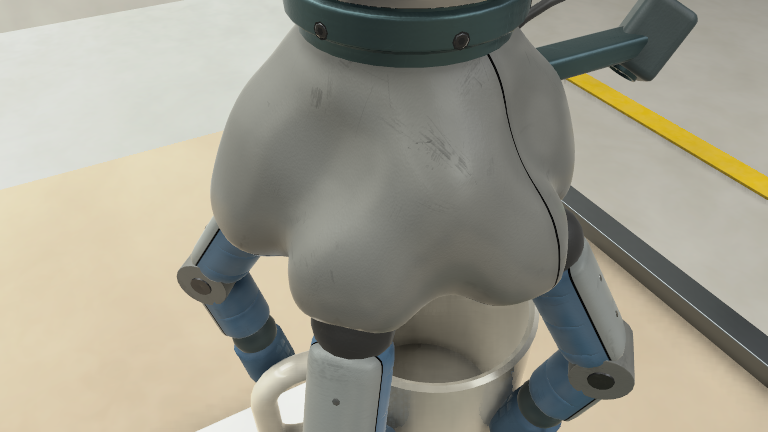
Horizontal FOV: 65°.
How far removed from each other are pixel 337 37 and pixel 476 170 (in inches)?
1.62

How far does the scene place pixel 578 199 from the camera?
67.0 cm

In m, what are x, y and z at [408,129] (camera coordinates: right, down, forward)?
(0.005, -0.019, 0.131)

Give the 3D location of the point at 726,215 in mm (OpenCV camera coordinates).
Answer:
(1051, -2, 1843)

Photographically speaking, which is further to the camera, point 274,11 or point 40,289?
point 274,11

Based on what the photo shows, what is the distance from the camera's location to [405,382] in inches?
8.60

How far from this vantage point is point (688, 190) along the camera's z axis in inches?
76.35

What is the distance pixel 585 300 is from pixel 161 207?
0.604 m

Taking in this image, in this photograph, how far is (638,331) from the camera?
552 mm

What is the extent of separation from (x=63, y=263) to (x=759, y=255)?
5.815 feet

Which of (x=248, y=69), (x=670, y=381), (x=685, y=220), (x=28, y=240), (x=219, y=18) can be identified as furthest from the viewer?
(x=685, y=220)

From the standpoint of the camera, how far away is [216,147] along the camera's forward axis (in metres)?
0.787

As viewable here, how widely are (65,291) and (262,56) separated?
2.103ft

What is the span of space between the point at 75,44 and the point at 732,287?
1.679m

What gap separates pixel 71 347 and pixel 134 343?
5.6 cm

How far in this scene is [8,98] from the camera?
0.990 meters

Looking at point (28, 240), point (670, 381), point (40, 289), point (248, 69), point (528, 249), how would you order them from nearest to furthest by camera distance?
point (528, 249) → point (670, 381) → point (40, 289) → point (28, 240) → point (248, 69)

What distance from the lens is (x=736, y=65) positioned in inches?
103.17

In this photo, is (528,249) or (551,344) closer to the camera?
(528,249)

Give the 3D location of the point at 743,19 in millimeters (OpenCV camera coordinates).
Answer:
(1803, -985, 3010)

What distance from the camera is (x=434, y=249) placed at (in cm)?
13.4

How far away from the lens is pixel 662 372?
0.518 metres
